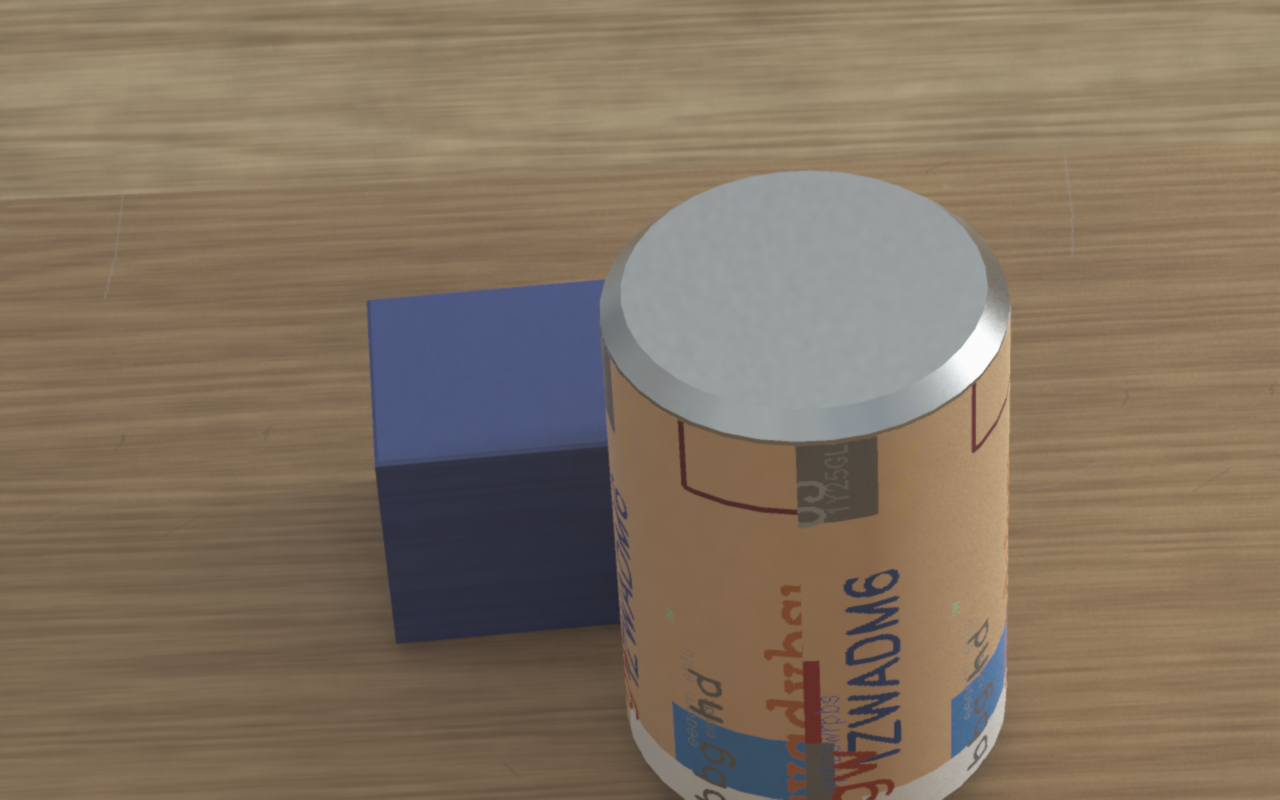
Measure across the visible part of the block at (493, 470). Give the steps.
Real size ~ 6.9 cm
Endpoints: (485, 290), (502, 633)
Size in pixels = sqrt((502 - 485)**2 + (633 - 290)**2) = 343 px
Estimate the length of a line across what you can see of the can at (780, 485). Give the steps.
Real size ~ 7.3 cm
Endpoints: (611, 485), (1008, 485)
Size in pixels = 1008 - 611 = 397 px
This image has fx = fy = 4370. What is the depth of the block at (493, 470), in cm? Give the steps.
Distance from the camera = focal length * real size / size in pixels = 4370 * 6.9 / 343 = 87.9 cm
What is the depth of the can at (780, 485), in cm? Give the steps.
Distance from the camera = focal length * real size / size in pixels = 4370 * 7.3 / 397 = 80.4 cm
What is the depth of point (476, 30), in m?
2.16
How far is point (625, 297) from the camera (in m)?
0.78
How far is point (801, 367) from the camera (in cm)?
76.8
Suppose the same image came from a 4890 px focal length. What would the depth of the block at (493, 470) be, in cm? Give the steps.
Distance from the camera = focal length * real size / size in pixels = 4890 * 6.9 / 343 = 98.4 cm
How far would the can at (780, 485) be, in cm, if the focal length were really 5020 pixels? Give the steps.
Distance from the camera = focal length * real size / size in pixels = 5020 * 7.3 / 397 = 92.3 cm
